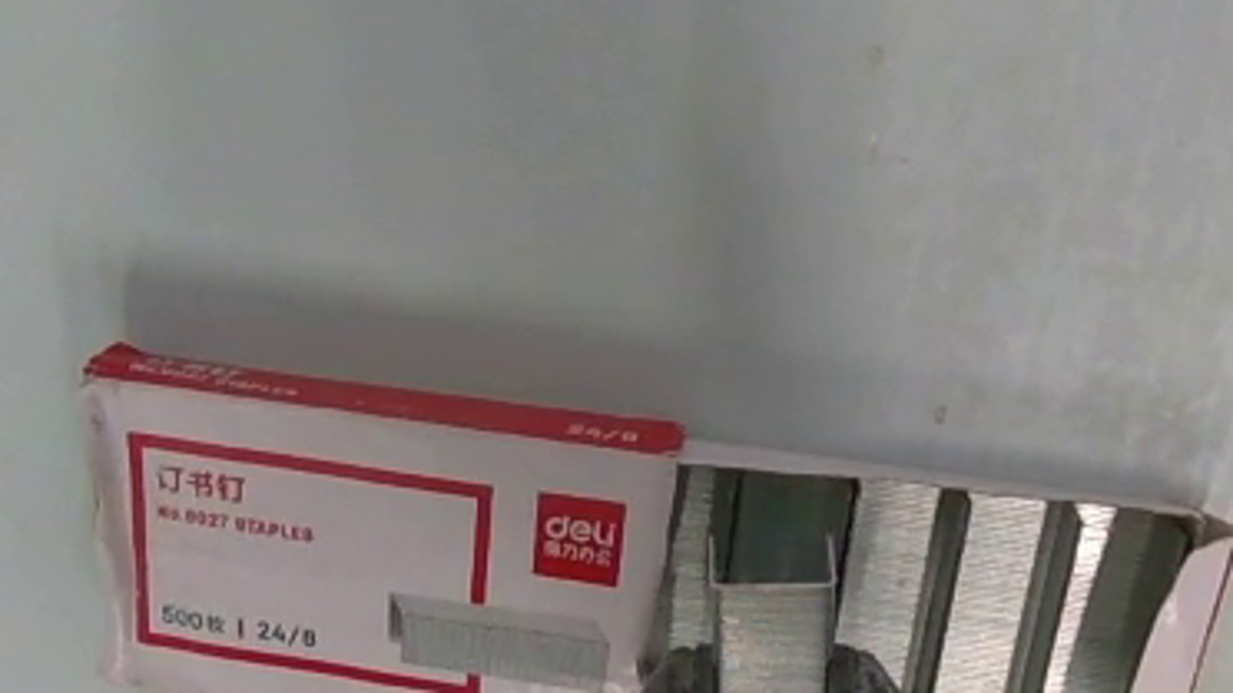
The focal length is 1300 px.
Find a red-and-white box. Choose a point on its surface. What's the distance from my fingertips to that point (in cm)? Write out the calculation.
Where the fingertips would meet: pixel (773, 683), depth ≈ 14.9 cm
Red-and-white box: pixel (359, 552), depth ≈ 15.1 cm
Ahead = object depth - fingertip depth = 15.1 - 14.9 = 0.2 cm
Right of the fingertips ≈ -4.8 cm
Down from the fingertips ≈ -1.5 cm
Total distance = √(ahead² + right² + down²) = √(0.2² + (-4.8)² + (-1.5)²) = 5.0 cm
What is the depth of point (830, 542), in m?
0.15
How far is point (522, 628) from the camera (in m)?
0.15
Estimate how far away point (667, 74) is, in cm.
14.2
